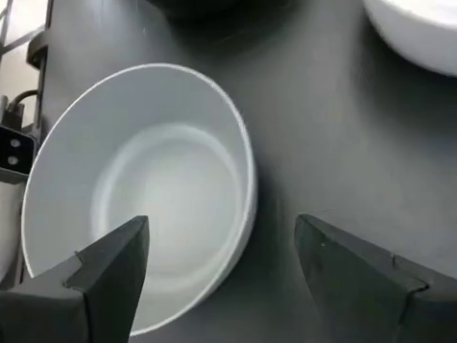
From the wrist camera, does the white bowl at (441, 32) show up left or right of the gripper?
right
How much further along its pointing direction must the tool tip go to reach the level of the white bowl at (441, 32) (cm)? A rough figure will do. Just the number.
5
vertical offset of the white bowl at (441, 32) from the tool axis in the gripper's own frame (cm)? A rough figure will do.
up 7
